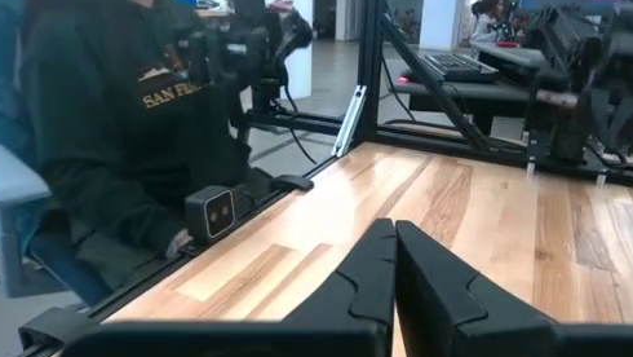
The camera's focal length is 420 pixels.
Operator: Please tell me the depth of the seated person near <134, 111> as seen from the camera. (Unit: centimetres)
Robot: Maybe 63.3 cm.
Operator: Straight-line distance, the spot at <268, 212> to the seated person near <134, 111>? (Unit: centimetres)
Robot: Around 26.6 cm, point to point.
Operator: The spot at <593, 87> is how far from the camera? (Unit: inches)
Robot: 18.7 in, roughly.
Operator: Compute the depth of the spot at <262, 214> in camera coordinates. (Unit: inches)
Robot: Approximately 20.7 in.
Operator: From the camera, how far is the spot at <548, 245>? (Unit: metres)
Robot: Looks like 0.465 m.
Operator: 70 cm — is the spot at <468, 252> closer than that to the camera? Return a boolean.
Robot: true
